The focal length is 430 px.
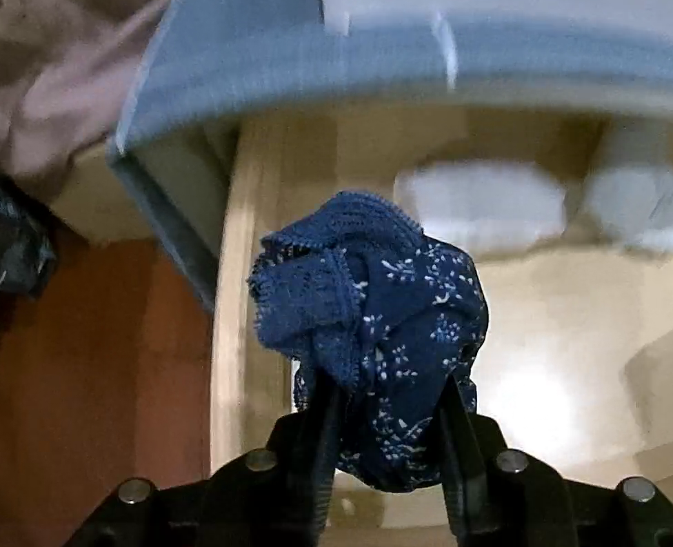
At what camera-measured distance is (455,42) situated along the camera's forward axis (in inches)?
5.27

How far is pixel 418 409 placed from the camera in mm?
96

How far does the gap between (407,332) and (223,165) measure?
0.161 metres

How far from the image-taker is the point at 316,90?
13.5 centimetres

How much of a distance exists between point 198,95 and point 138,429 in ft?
1.807

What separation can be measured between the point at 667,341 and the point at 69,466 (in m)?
0.771

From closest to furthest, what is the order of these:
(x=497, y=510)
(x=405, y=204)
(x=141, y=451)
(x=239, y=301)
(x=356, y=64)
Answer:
(x=497, y=510) → (x=356, y=64) → (x=239, y=301) → (x=405, y=204) → (x=141, y=451)

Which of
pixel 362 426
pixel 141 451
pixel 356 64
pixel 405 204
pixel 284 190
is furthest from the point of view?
pixel 141 451

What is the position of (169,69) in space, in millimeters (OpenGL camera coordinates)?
(-72, 84, -153)

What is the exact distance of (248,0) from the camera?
166mm

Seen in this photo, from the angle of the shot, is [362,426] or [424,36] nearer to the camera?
[362,426]

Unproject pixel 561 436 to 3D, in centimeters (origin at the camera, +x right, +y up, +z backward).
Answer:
(12.7, -9.6, -20.7)

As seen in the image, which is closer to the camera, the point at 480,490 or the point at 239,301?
the point at 480,490

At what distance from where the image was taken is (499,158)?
0.278 meters

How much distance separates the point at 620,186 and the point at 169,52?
27.0 cm

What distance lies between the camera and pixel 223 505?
0.064 metres

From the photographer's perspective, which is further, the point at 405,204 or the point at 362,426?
the point at 405,204

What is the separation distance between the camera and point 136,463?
1.721ft

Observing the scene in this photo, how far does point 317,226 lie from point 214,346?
9.4cm

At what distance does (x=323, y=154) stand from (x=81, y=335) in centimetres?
55.5

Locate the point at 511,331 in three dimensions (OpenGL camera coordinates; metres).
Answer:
(0.102, -0.035, -0.234)

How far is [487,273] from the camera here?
249 millimetres

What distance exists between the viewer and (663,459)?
0.616 feet
